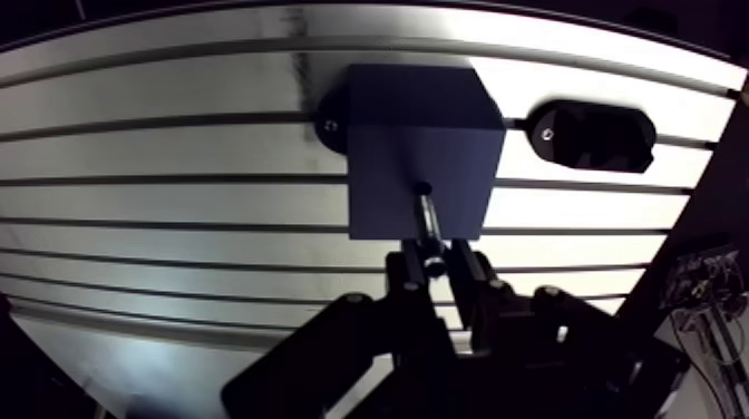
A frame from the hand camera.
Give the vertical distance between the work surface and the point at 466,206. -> 3 in
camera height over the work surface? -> 9 in
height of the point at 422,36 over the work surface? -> 0 in
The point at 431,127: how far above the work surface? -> 3 in
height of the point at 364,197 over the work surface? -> 3 in
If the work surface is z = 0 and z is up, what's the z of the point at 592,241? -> 0 in
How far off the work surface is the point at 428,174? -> 3 in
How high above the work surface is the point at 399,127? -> 3 in
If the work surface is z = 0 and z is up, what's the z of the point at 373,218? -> 3 in
